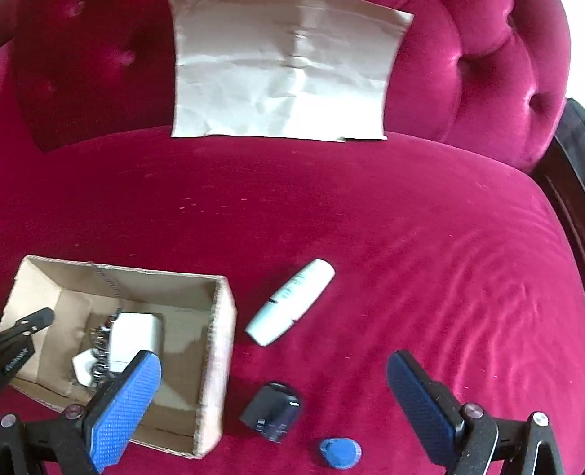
how far away is the black plug adapter at (x=274, y=412) from the camera in this shot
No need to be exact.
0.16 m

Of pixel (x=234, y=217) and the white charger at (x=132, y=343), which one is farther from the camera?
Pixel (x=234, y=217)

camera to pixel (x=202, y=120) longer than camera to the blue key fob at (x=341, y=453)? Return a boolean.
True

From where the camera sits, does the white tube at (x=292, y=302) lie nearer than pixel (x=423, y=163)? Return a boolean.
True

Please report how much more distance separates the camera from pixel (x=494, y=334) than from pixel (x=141, y=337). No need to be exact.
0.05 m

Give the depth of pixel (x=422, y=125) relative to the camera. No need to be exact.
0.40 m

